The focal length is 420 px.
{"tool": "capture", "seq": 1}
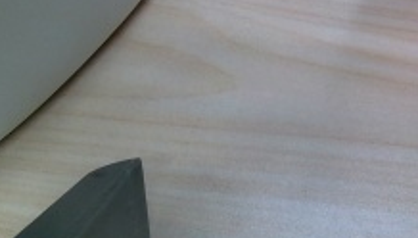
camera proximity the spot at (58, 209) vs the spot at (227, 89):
spot at (58, 209)
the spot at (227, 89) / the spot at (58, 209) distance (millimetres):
75
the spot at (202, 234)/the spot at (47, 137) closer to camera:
spot at (202, 234)
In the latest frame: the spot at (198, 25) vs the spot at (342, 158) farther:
spot at (198, 25)
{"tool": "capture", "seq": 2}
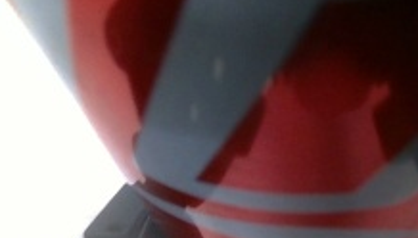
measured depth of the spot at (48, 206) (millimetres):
170
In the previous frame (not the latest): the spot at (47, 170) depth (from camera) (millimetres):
133
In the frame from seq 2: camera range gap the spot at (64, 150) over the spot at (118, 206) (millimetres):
103
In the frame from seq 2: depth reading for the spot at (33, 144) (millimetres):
193
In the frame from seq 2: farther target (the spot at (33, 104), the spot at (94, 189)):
spot at (33, 104)
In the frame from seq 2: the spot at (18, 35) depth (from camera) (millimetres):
245
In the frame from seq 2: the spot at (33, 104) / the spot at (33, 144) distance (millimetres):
25
